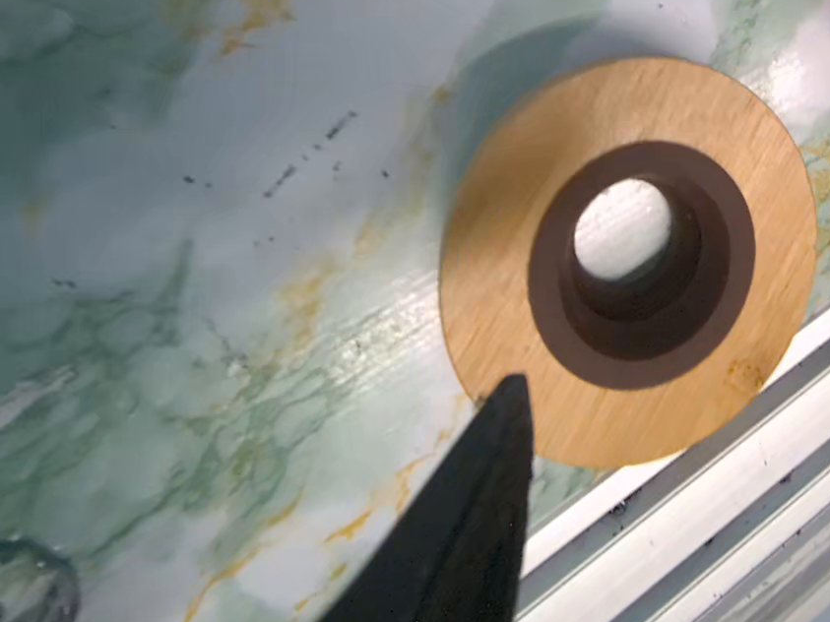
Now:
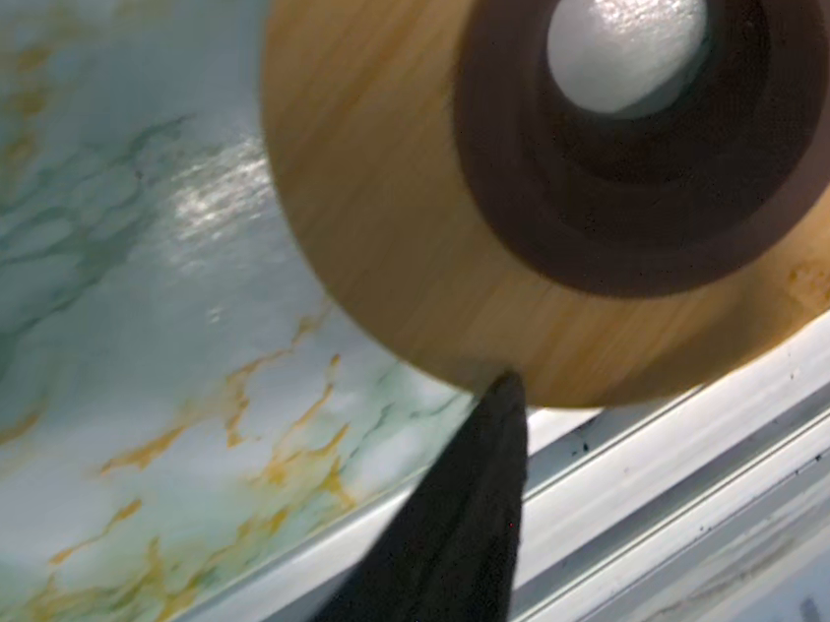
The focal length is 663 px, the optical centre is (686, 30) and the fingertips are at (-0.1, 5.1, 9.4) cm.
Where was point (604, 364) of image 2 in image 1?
[618, 437]
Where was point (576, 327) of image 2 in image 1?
[600, 411]
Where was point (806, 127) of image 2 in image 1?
[724, 276]
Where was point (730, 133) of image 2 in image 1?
[684, 284]
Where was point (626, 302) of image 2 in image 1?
[628, 393]
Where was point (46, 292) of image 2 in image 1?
[308, 421]
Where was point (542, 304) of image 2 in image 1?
[580, 397]
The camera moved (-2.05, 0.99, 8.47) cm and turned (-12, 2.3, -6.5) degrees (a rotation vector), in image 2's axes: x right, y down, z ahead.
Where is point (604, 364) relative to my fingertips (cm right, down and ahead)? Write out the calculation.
Same point in image 1: (618, 437)
Lens distortion: small, but non-square pixels can throw off triangulation
Depth by eye ≈ 9.8 cm
Right of the camera ≈ -1.2 cm
Down from the camera ≈ 4.7 cm
Offset = (right, down, depth) − fingertips = (-1.2, 4.7, 9.8) − (-0.1, 5.1, 9.4) = (-1.1, -0.4, 0.4) cm
If I closed now, would that point be between the fingertips? maybe
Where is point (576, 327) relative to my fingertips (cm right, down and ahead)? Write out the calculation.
Same point in image 1: (600, 411)
Lens distortion: small, but non-square pixels can throw off triangulation
Depth by eye ≈ 9.5 cm
Right of the camera ≈ -1.6 cm
Down from the camera ≈ 4.0 cm
Offset = (right, down, depth) − fingertips = (-1.6, 4.0, 9.5) − (-0.1, 5.1, 9.4) = (-1.5, -1.1, 0.1) cm
If I closed now, would that point be between the fingertips? maybe
